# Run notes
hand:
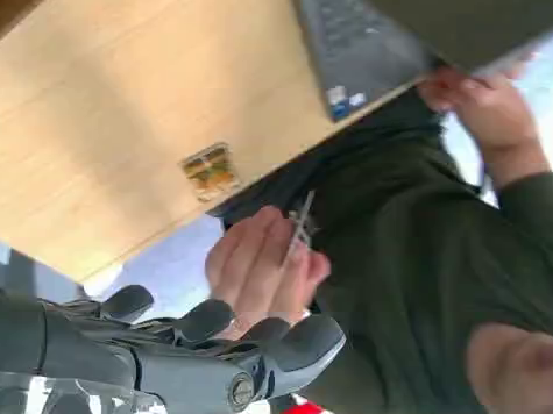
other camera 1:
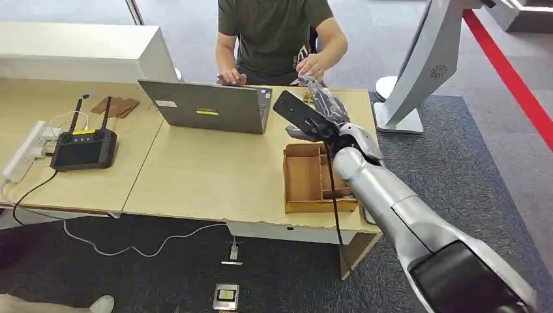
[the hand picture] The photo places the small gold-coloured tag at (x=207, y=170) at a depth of 24.1 inches.
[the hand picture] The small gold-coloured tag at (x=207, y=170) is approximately 2.2 inches in width.
